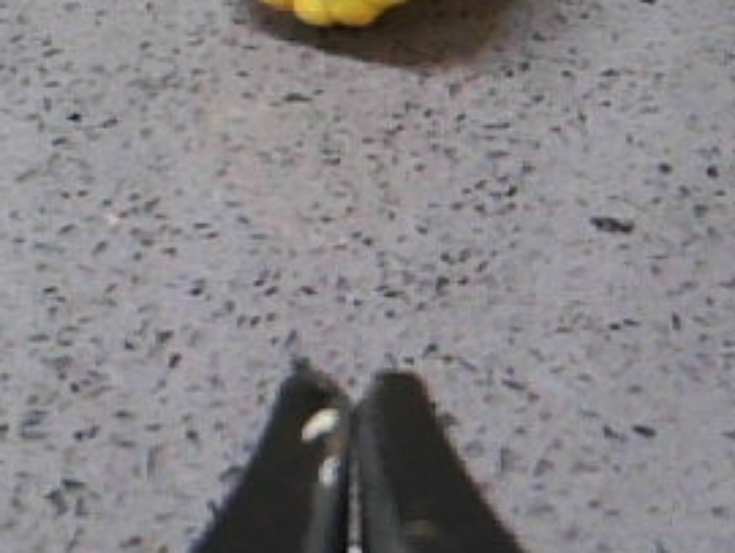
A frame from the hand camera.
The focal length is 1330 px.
1. Camera-to-pixel x=319, y=243 range, in inches? No need to be exact. Answer in JSON.
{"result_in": 8}
2. For the log: distance between pixel x=725, y=339 and pixel x=319, y=243, in inches? No need to be exact. Answer in JSON.
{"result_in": 2}
3. What's the distance to pixel x=390, y=211 from the camera position, in inches? No need to be exact. Answer in JSON.
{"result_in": 8}
4. Checking: how far is pixel x=216, y=153 from my camera right now, in inches? No need to be exact. Answer in JSON.
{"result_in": 8}
5. what depth is pixel x=725, y=339 at
Give it in inches. No need to be exact. Answer in JSON.
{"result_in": 7}
